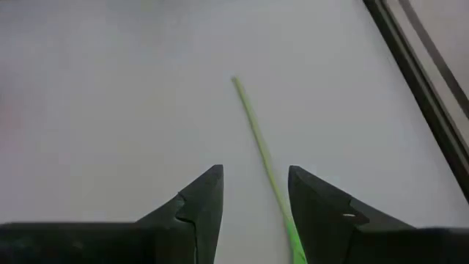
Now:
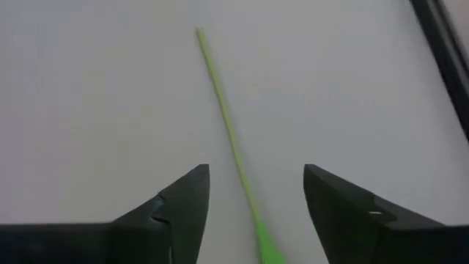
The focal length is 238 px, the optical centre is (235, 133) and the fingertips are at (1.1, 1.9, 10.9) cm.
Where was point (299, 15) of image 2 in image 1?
[309, 62]
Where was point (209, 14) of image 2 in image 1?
[241, 65]
